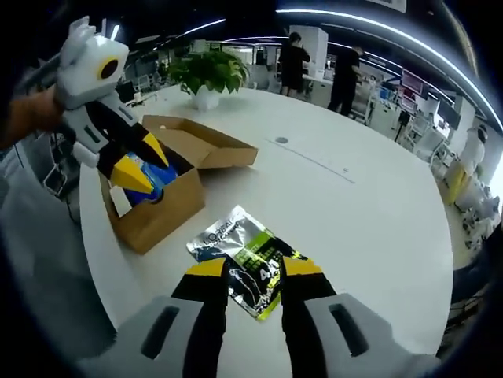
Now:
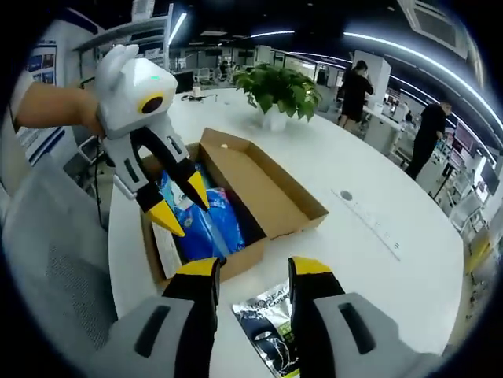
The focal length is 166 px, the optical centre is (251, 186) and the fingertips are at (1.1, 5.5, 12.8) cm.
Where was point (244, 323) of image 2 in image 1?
[201, 260]
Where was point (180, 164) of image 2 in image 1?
[133, 129]
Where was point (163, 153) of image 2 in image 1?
[117, 121]
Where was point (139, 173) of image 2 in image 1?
[99, 135]
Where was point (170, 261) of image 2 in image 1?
[123, 207]
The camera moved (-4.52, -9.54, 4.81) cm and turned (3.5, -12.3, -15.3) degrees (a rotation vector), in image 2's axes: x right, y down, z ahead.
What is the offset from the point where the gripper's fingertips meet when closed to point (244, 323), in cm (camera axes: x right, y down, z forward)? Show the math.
In image 1: (201, 260)
Lens distortion: too large to triangulate
Depth ≈ 18.2 cm
Right of the camera ≈ -1.2 cm
Down from the camera ≈ 20.1 cm
From the fingertips = (right, down, depth) − fingertips = (-1.2, 20.1, 18.2) − (1.1, 5.5, 12.8) = (-2.3, 14.6, 5.4) cm
Between the fingers? no
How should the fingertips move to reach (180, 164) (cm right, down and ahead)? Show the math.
In image 1: (133, 129)
Lens distortion: too large to triangulate
Depth ≈ 17.8 cm
Right of the camera ≈ -8.3 cm
Down from the camera ≈ -2.5 cm
From the fingertips = (right, down, depth) − fingertips = (-8.3, -2.5, 17.8) − (1.1, 5.5, 12.8) = (-9.4, -8.0, 5.0) cm
Between the fingers? no
